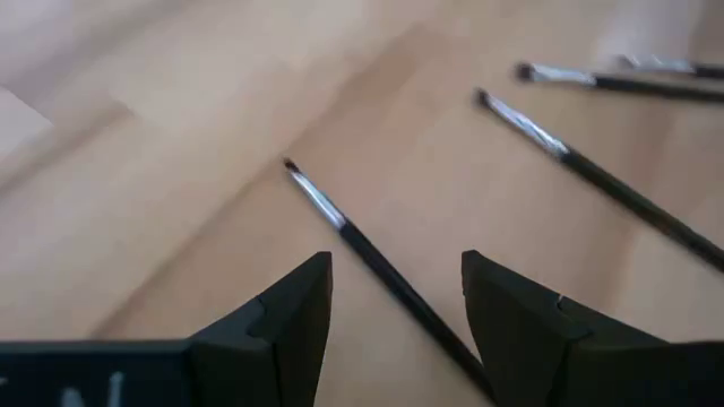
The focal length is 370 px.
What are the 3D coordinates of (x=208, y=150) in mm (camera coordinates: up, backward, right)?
(25, -161, -69)

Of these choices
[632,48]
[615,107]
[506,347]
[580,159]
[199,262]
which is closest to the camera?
[506,347]

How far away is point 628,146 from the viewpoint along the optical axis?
0.176m

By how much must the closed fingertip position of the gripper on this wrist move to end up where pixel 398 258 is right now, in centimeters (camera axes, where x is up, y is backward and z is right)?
(-0.1, -3.0, 0.3)

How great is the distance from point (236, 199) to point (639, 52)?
0.242 meters

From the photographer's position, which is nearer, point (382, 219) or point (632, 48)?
point (382, 219)

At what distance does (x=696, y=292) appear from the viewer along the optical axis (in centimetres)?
13.9

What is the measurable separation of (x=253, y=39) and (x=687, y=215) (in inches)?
8.97

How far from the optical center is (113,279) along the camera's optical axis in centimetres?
12.9

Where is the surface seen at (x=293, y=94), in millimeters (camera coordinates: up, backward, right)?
(56, -182, -35)

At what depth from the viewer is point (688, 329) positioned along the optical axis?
0.131 meters

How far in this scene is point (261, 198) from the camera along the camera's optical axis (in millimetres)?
150

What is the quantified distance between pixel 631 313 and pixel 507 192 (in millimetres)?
63

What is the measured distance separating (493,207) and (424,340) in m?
0.064

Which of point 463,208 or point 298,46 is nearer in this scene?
point 463,208

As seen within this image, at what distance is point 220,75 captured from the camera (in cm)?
18.6

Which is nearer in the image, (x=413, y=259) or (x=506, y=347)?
(x=506, y=347)

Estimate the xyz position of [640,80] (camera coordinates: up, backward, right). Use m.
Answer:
(0.070, -0.200, 0.152)

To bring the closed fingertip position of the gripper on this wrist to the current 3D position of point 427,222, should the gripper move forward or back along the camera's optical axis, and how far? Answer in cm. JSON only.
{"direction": "forward", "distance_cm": 3.9}

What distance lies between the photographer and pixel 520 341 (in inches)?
2.86

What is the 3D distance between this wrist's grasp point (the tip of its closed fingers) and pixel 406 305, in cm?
2.4

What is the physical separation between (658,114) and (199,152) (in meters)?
0.228

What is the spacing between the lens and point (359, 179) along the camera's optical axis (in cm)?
15.7

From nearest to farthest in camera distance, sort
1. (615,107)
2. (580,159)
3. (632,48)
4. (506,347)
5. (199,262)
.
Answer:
(506,347) < (199,262) < (580,159) < (615,107) < (632,48)

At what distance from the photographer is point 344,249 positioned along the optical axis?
140 millimetres

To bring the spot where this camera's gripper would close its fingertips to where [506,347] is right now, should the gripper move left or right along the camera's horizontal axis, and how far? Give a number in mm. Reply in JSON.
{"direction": "right", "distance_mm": 20}

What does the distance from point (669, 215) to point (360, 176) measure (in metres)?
0.131
